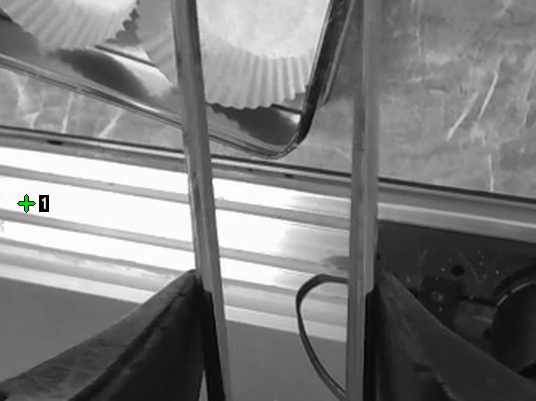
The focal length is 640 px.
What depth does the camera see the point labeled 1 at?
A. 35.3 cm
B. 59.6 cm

A

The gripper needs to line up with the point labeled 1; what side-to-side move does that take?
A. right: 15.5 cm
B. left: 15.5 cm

B

